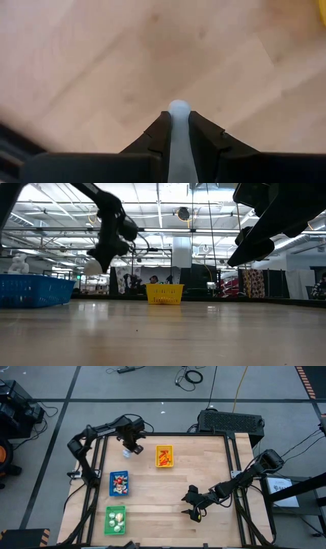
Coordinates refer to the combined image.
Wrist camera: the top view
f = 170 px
From the camera, how far is the point at 170,11? A rough figure will do.
It's 0.16m away.

How far apart are the bulb located at 179,107 and the point at 282,123 in real space, point to point? A rough figure will do.
Straight line: 0.21m.

What distance is there between the point at 189,96 and the point at 54,90? A rough figure will do.
About 0.16m, straight-line.

From where the camera sits, does the bulb located at 179,107 lie nearer than the point at 106,173? Return a boolean.
false

